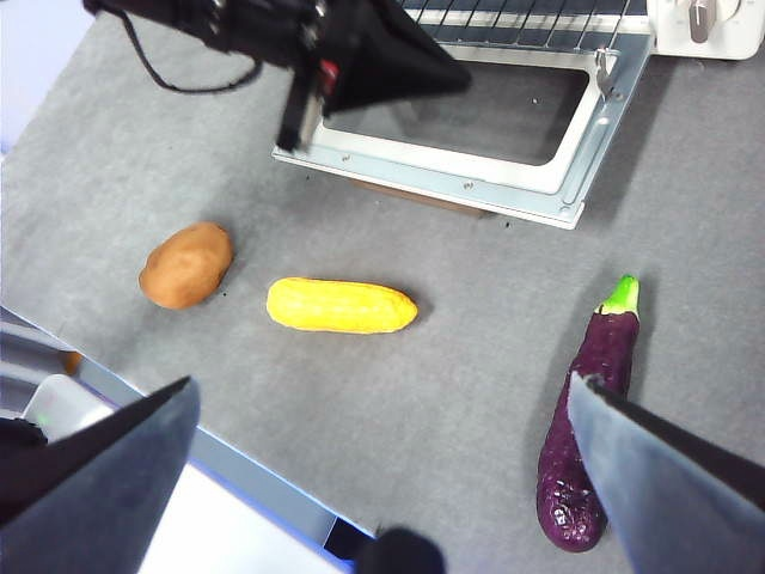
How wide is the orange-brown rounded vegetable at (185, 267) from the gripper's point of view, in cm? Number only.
6.5
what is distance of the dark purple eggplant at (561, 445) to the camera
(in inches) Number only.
12.9
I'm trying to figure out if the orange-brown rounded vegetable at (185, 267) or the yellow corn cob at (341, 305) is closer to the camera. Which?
yellow corn cob
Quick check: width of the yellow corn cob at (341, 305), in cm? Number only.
4.1
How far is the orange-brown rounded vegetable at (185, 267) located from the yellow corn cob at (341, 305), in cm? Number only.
16.9
